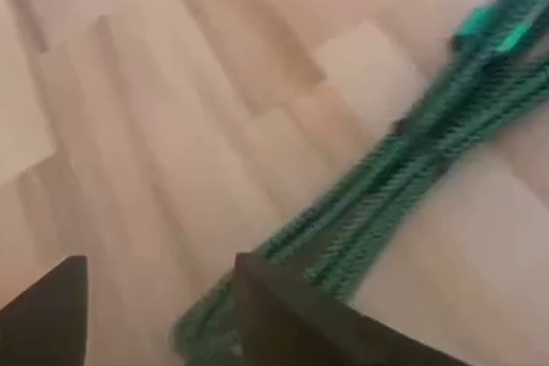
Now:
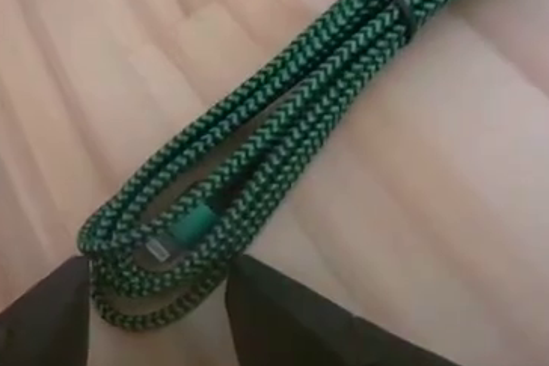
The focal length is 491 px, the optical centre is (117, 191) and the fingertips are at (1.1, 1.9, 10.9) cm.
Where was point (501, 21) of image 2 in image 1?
[528, 150]
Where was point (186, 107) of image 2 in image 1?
[250, 194]
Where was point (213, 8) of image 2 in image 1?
[276, 113]
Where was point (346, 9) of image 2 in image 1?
[389, 153]
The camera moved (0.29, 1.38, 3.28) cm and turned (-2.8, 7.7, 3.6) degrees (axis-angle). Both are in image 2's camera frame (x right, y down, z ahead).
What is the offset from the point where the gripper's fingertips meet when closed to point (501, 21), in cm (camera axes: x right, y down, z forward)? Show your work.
In image 1: (528, 150)
Lens distortion: small
Without the rotation = (528, 150) rotated by (2.8, -7.7, -3.6) degrees = (425, 109)
Parallax in y = 109 - 21 = 88 px
Pixels from centre = 109 - 191 = -82 px
Depth = (focal length * move down - pixels from centre * move ahead) / parallax = (491 * 1.38 - (-82) * 3.28) / 88 = (677.58 - (-268.96)) / 88 = 946.54 / 88 = 10.8 cm
Right of the camera ~ 8.6 cm
Down from the camera ~ -3.8 cm
Offset = (right, down, depth) - fingertips = (8.6, -3.8, 10.8) - (1.1, 1.9, 10.9) = (7.5, -5.7, -0.1) cm
Between the fingers? no
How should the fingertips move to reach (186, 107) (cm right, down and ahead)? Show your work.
In image 1: (250, 194)
Lens distortion: small
Without the rotation = (250, 194) rotated by (2.8, -7.7, -3.6) degrees = (181, 164)
Parallax in y = 164 - 107 = 57 px
Pixels from centre = 164 - 191 = -27 px
Depth = (focal length * move down - pixels from centre * move ahead) / parallax = (491 * 1.38 - (-27) * 3.28) / 57 = (677.58 - (-88.56)) / 57 = 766.14 / 57 = 13.4 cm
Right of the camera = (x - centre x) * depth / focal length = (186 - 117) * 13.4 / 491 = 1.9 cm
Down from the camera = (y - centre y) * depth / focal length = (107 - 191) * 13.4 / 491 = -2.3 cm
Offset = (right, down, depth) - fingertips = (1.9, -2.3, 13.4) - (1.1, 1.9, 10.9) = (0.8, -4.2, 2.5) cm
Between the fingers? no
